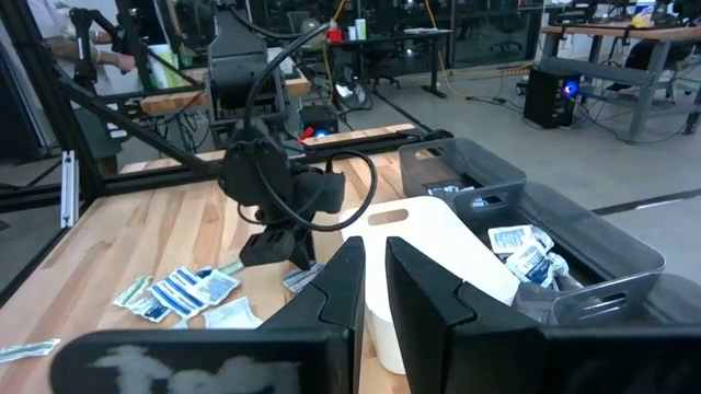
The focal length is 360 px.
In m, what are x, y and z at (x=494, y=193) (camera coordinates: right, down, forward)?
(0.197, -0.005, 0.480)

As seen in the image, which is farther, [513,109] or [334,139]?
[513,109]

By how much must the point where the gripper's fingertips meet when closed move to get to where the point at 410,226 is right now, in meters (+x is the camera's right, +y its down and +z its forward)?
(0.069, 0.020, 0.354)

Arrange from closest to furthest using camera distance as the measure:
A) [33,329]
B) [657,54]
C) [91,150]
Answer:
[33,329], [91,150], [657,54]

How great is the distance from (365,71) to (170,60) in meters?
2.828

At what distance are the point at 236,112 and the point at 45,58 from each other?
1.730ft

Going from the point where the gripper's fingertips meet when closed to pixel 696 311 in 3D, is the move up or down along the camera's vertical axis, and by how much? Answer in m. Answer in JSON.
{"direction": "down", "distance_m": 0.080}

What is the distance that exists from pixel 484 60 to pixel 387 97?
1.359 m

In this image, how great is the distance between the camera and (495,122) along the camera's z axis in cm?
336.1

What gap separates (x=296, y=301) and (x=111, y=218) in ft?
2.369

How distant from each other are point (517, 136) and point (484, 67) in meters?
1.932

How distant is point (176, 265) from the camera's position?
1.679ft

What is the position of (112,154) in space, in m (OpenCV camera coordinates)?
(-0.523, -0.092, 0.777)

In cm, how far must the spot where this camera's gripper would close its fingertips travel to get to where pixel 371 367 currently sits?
27.4

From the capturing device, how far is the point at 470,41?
4.362 m

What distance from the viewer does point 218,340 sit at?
0.110 ft

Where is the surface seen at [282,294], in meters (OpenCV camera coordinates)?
(-0.084, 0.122, 0.442)

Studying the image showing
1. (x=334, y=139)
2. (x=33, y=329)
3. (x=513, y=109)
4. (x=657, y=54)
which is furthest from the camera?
(x=513, y=109)

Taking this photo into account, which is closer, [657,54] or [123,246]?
[123,246]

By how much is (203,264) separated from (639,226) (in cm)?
214.9

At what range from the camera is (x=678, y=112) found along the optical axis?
2581 millimetres

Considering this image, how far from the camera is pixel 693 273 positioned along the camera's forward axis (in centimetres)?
150.0

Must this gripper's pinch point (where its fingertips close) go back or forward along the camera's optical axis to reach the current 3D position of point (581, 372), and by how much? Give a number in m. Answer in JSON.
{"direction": "back", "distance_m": 0.075}

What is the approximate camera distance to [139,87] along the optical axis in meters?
1.703

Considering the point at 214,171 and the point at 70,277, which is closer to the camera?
the point at 70,277

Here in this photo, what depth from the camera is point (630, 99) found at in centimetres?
272.9

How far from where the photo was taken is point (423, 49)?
427.7 centimetres
